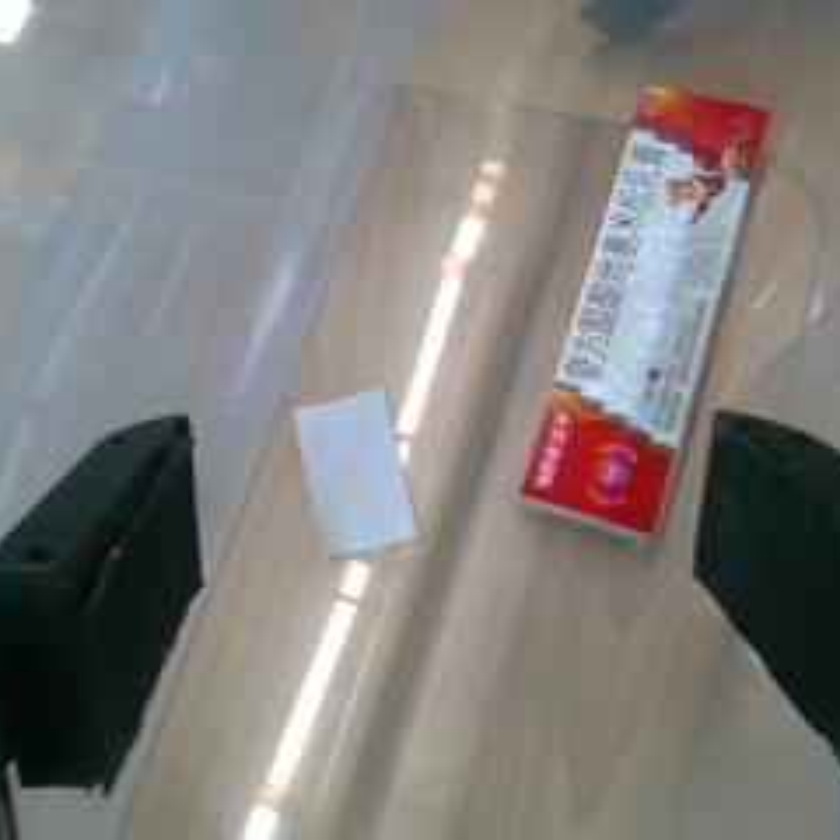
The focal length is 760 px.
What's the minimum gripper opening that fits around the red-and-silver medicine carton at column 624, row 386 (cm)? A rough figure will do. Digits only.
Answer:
4
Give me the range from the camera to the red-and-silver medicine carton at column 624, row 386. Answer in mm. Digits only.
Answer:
222
